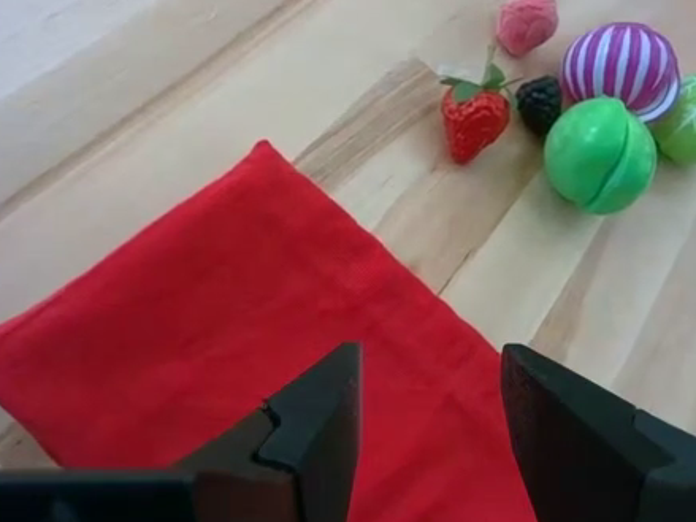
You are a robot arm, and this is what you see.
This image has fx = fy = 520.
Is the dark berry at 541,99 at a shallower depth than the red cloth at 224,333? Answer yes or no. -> no
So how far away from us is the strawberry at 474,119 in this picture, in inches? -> 9.5
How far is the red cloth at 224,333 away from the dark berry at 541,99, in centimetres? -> 20.1
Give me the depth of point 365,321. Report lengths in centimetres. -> 21.0
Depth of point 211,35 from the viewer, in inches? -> 9.5
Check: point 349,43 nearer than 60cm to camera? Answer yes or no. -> yes
